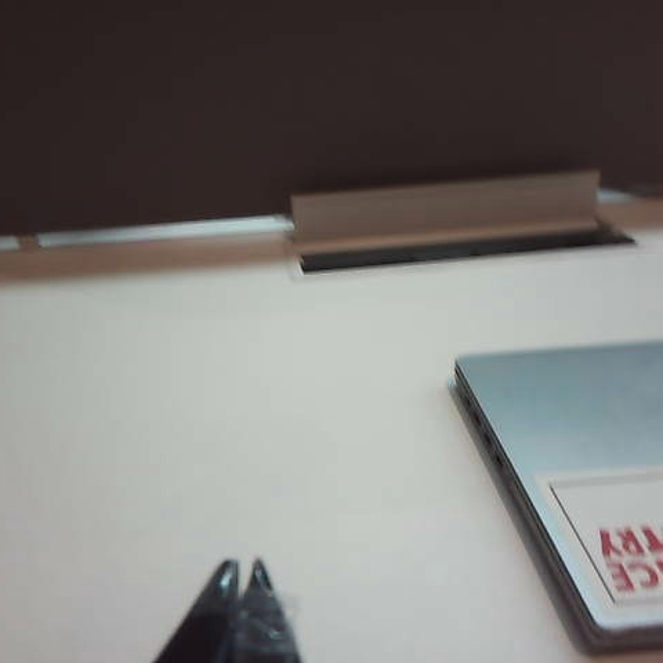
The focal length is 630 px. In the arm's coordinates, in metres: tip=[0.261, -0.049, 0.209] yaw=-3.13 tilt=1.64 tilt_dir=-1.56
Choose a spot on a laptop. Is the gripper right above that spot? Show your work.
Laptop: pixel (611, 441)
Spot straight below the gripper: below the image
Error right in the image ≈ 0.183 m
Error up in the image ≈ 0.248 m
Image right, in the arm's axes = (cos(yaw), sin(yaw)) = (cos(-3.13), sin(-3.13)) = (-1.000, -0.012)
Image up, in the arm's axes = (-sin(yaw), cos(yaw)) = (0.012, -1.000)
Move = error right × image right + error up × image up = 0.183 × (-1.000, -0.012) + 0.248 × (0.012, -1.000) = (-0.180, -0.250) m
Goal = tip + move = (0.261, -0.049) + (-0.180, -0.250) = (0.081, -0.299) m
Distance to move = √((-0.180)² + (-0.250)²) = 0.308 m
Lined up (within 0.02 m)? 0.308 ≥ 0.02, so no
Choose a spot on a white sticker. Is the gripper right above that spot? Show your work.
White sticker: pixel (654, 535)
Spot straight below the gripper: below the image
Error right in the image ≈ 0.174 m
Error up in the image ≈ 0.176 m
Image right, in the arm's axes = (cos(yaw), sin(yaw)) = (cos(-3.13), sin(-3.13)) = (-1.000, -0.012)
Image up, in the arm's axes = (-sin(yaw), cos(yaw)) = (0.012, -1.000)
Move = error right × image right + error up × image up = 0.174 × (-1.000, -0.012) + 0.176 × (0.012, -1.000) = (-0.172, -0.178) m
Goal = tip + move = (0.261, -0.049) + (-0.172, -0.178) = (0.089, -0.227) m
Distance to move = √((-0.172)² + (-0.178)²) = 0.248 m
Lined up (within 0.02 m)? 0.248 ≥ 0.02, so no
